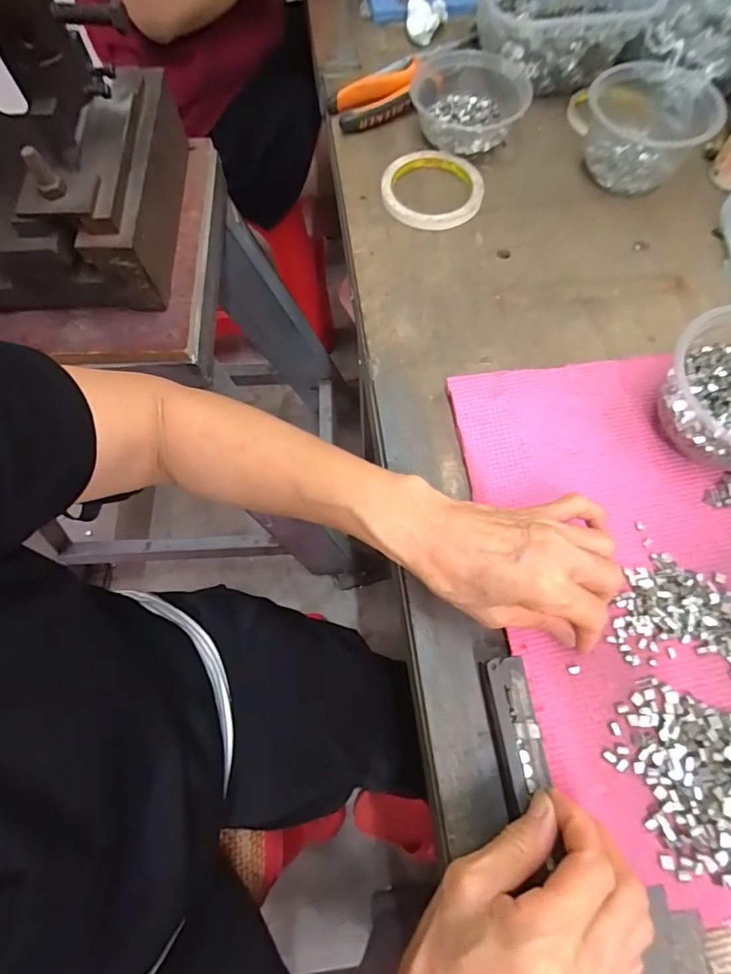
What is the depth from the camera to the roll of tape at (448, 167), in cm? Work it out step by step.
Opposite edges: (380, 190), (484, 190)
Actual size across the view ≈ 10.1 cm
Size in the image = 484 - 380 = 104 px
Focal length ≈ 480 px
Distance = focal length × actual size / size in the image = 480 × 10.1 / 104 = 46.6 cm
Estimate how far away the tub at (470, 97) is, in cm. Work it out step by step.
Opposite edges: (410, 97), (532, 97)
Actual size across the view ≈ 12.5 cm
Size in the image = 532 - 410 = 122 px
Distance = focal length × actual size / size in the image = 480 × 12.5 / 122 = 49.2 cm
